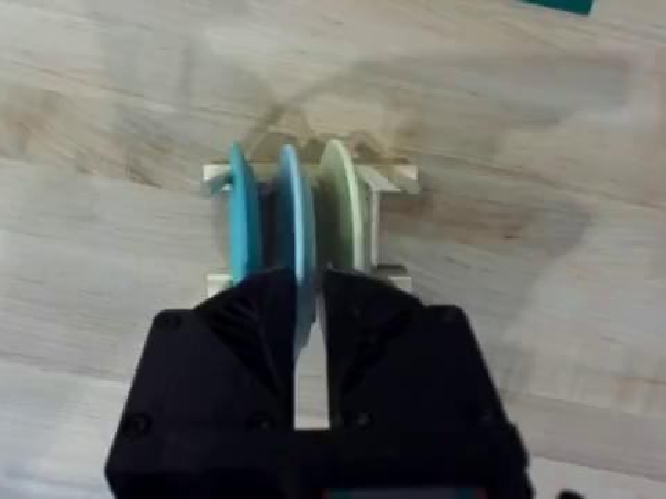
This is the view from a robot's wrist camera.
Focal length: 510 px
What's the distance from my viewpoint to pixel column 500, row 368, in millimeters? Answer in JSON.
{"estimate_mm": 347}
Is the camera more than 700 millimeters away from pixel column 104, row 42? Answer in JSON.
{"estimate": false}
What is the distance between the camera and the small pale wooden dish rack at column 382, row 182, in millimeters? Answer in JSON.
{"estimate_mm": 304}
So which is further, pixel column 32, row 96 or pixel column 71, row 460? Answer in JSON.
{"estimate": "pixel column 71, row 460"}
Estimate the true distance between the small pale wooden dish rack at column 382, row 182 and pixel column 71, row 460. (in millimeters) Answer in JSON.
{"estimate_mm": 291}
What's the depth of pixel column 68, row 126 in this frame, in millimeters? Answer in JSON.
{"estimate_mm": 301}
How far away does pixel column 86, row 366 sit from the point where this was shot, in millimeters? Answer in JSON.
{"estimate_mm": 337}
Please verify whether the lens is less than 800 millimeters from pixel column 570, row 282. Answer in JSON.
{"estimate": true}
